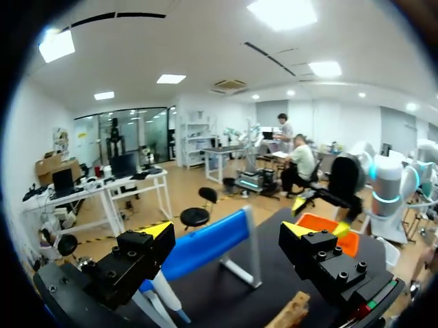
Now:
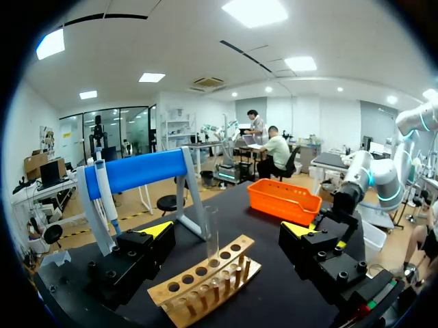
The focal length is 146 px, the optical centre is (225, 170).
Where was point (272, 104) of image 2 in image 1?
[293, 107]
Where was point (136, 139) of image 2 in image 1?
[154, 140]
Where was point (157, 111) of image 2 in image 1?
[177, 113]
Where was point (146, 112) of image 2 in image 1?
[164, 113]
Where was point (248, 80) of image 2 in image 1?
[270, 83]
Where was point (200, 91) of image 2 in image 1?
[221, 93]
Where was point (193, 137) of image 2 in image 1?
[213, 139]
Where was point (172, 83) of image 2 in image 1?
[192, 84]
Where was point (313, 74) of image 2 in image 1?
[337, 79]
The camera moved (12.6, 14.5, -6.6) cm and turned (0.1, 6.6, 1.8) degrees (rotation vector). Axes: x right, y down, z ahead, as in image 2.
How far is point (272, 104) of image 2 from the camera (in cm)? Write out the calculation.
Match in image 1: (293, 107)
Lens distortion: too large to triangulate
Depth ≈ 511.6 cm
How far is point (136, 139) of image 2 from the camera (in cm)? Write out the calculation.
Match in image 1: (154, 140)
Lens distortion: too large to triangulate
Depth ≈ 485.4 cm
